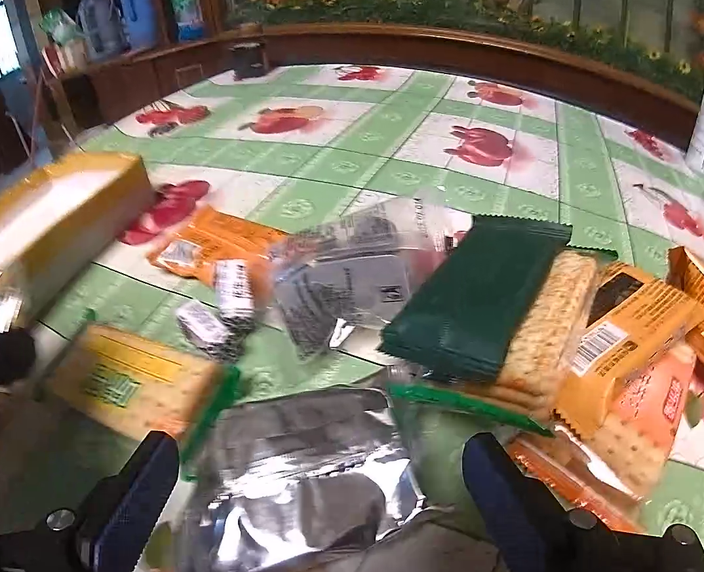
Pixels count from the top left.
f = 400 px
**Which one's nearer, pixel 389,471 or pixel 136,280?**
Pixel 389,471.

**Which one's nearer, pixel 9,424 or pixel 297,555?**
Pixel 297,555.

**Which one's nearer, pixel 214,12 or pixel 457,313?**
Pixel 457,313.

**how far pixel 214,12 from pixel 457,313**
About 1531 mm.

**the depth at pixel 415,212?**
About 189 mm.

**Quick check: how far is pixel 297,555 from pixel 415,212?**
About 152 mm.

